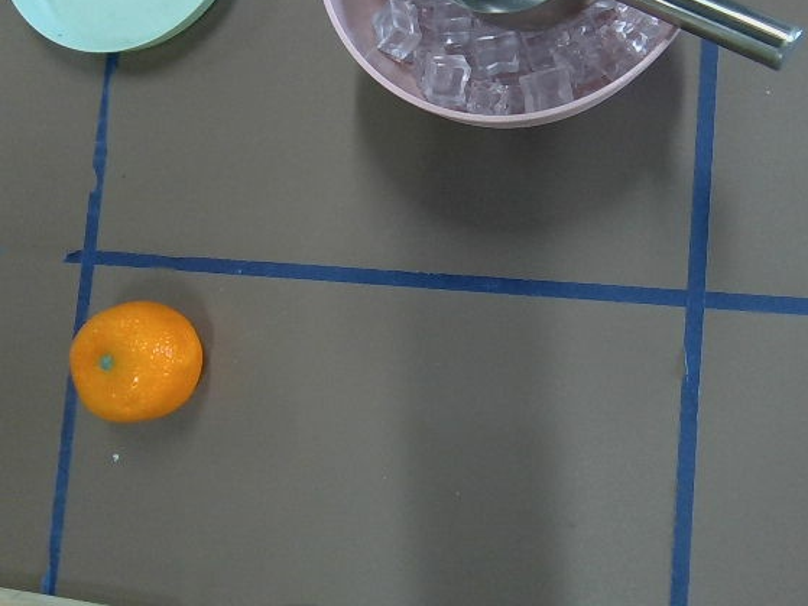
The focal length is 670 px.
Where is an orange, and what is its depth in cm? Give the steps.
Position in the image: (136, 352)
Endpoints: (122, 303), (151, 419)
Span in pixels = sqrt((151 - 122)^2 + (419 - 303)^2) = 120 px
Physical span ≈ 7.3 cm
Distance = focal length * physical span / span in pixels = 670 * 7.3 / 120 = 40.8 cm
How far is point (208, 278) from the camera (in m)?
0.446
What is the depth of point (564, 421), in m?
0.401
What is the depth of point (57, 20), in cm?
47.2
